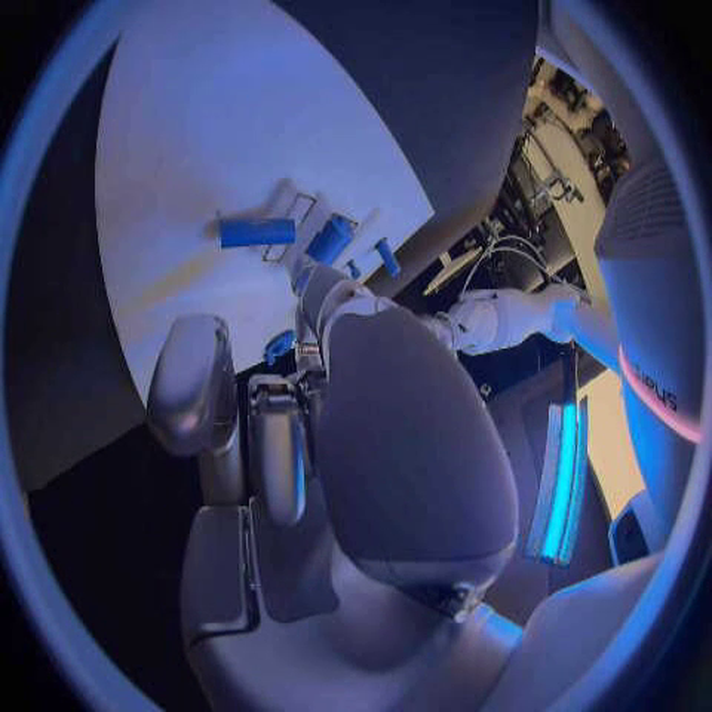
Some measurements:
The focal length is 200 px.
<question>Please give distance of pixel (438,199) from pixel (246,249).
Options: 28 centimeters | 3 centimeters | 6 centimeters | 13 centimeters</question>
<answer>28 centimeters</answer>
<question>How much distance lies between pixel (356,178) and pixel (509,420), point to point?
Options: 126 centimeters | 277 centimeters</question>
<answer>277 centimeters</answer>
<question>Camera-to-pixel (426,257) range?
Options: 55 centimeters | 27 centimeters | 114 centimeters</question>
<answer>55 centimeters</answer>
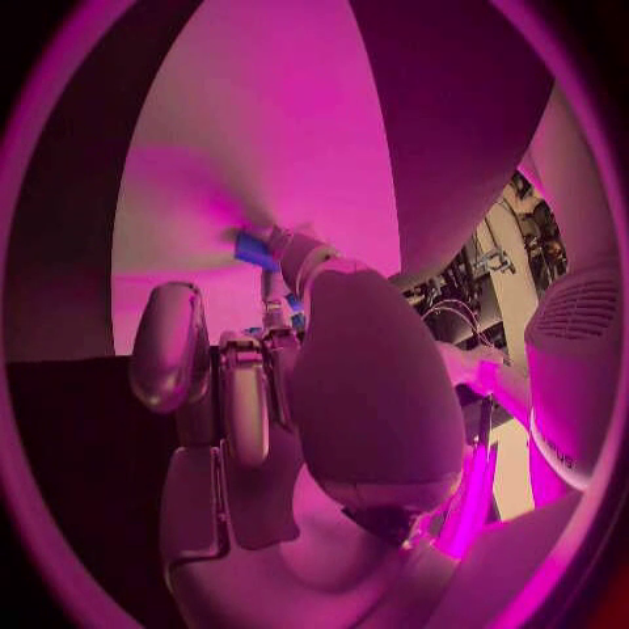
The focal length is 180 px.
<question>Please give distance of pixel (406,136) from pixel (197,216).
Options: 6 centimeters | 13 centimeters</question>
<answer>13 centimeters</answer>
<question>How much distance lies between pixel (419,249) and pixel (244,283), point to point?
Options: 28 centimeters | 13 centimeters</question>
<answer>28 centimeters</answer>
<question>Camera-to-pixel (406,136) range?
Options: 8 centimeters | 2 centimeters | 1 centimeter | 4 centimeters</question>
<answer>8 centimeters</answer>
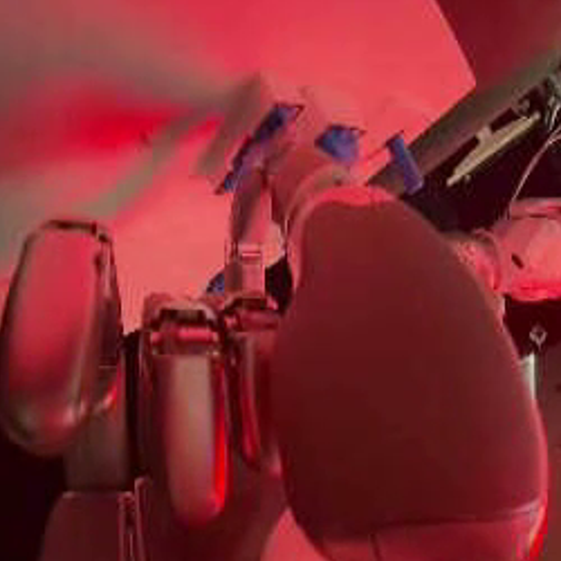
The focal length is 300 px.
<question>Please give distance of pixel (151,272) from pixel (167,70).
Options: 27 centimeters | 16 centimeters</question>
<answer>16 centimeters</answer>
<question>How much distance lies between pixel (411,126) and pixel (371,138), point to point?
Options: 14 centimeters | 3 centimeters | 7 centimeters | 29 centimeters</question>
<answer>7 centimeters</answer>
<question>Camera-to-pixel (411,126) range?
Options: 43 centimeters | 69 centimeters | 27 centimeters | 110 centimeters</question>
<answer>27 centimeters</answer>
